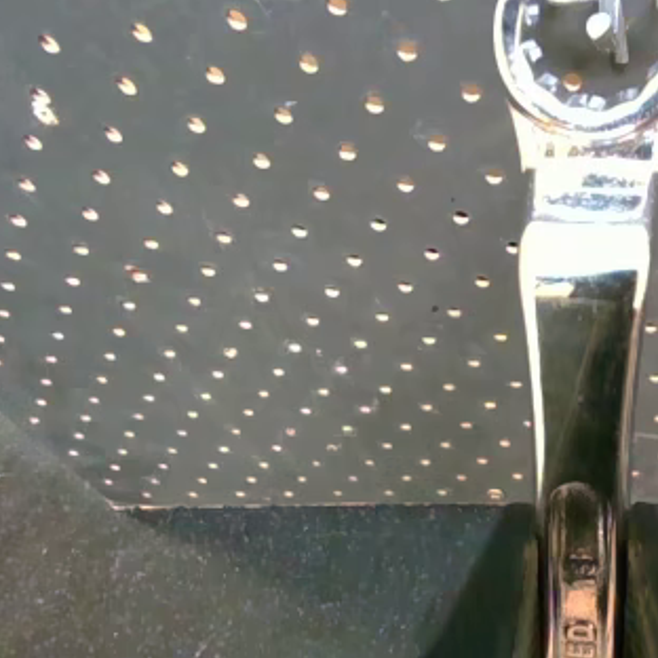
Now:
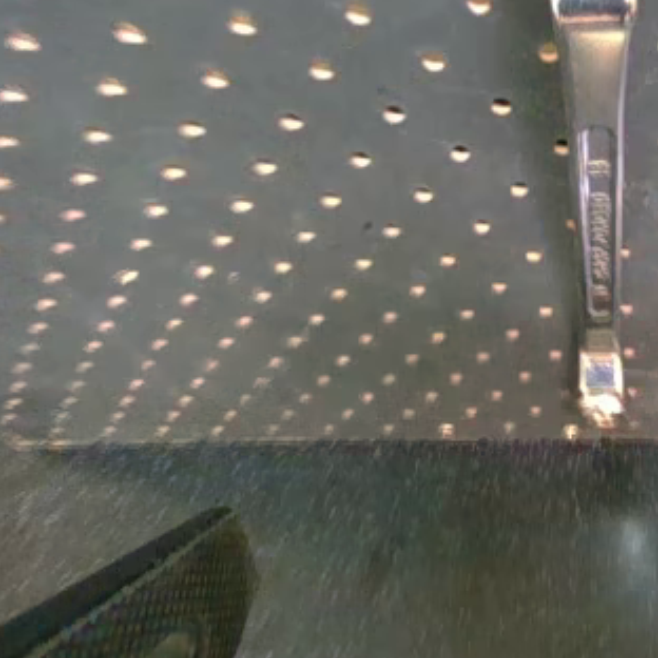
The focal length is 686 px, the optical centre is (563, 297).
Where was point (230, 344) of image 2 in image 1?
[308, 414]
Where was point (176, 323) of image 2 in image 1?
[264, 395]
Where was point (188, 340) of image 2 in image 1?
[273, 410]
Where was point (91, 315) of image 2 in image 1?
[194, 387]
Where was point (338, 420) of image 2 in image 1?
[397, 485]
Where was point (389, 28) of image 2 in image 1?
[460, 153]
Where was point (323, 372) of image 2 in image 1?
[387, 439]
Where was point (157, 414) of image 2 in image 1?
[236, 479]
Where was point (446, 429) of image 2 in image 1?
[494, 493]
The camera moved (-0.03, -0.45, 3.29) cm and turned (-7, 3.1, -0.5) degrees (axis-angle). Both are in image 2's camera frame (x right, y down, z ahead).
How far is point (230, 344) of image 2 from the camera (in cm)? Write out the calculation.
In image 1: (308, 414)
Lens distortion: small
Without the rotation = (308, 414) rotated by (7, -3.1, 0.5) degrees = (268, 328)
Shift in x = 268 - 230 = 38 px
Pixels from centre = 268 - 563 = -295 px
Depth = (focal length · move right - pixels from centre · move ahead) / shift = (686 · (-0.03) - (-295) · 3.29) / 38 = (-20.58 - (-970.55)) / 38 = 949.97 / 38 = 25.0 cm
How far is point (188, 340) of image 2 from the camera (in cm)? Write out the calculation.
In image 1: (273, 410)
Lens distortion: small
Without the rotation = (273, 410) rotated by (7, -3.1, 0.5) degrees = (231, 324)
Shift in x = 231 - 188 = 43 px
Pixels from centre = 231 - 563 = -332 px
Depth = (focal length · move right - pixels from centre · move ahead) / shift = (686 · (-0.03) - (-332) · 3.29) / 43 = (-20.58 - (-1092.28)) / 43 = 1071.7 / 43 = 24.9 cm
